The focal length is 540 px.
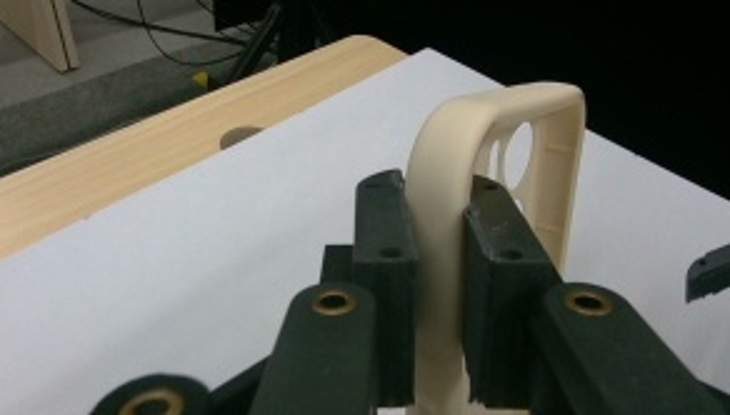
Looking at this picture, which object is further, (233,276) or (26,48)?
(26,48)

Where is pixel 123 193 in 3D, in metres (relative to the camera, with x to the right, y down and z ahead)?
(-0.186, -0.011, 0.424)

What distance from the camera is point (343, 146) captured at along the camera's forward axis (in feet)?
1.520

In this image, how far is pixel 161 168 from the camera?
1.472 ft

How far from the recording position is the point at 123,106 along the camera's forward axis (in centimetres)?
154.7

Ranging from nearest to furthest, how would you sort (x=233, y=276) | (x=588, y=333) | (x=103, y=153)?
1. (x=588, y=333)
2. (x=233, y=276)
3. (x=103, y=153)

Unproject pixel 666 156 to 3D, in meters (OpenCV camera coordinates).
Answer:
(0.559, -0.095, 0.983)

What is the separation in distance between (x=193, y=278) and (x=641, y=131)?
3.003 ft

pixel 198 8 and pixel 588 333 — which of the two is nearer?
pixel 588 333

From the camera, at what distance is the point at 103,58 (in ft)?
5.587

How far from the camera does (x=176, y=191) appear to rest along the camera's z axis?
15.92 inches

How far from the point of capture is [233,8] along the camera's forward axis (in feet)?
5.001

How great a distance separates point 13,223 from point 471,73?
1.430 feet

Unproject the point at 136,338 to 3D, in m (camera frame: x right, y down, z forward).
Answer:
(-0.131, 0.075, 0.317)

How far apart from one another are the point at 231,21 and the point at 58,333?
1.429 meters

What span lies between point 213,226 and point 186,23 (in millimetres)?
1738

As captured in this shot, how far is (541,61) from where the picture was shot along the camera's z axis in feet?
3.525

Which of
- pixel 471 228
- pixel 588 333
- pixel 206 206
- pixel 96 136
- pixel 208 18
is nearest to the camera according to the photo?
pixel 588 333

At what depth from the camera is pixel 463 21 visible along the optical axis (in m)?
1.165

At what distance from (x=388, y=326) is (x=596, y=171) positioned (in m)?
0.448

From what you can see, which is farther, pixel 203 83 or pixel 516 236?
pixel 203 83

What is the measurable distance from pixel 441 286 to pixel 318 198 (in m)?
0.327

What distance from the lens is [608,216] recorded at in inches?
17.21
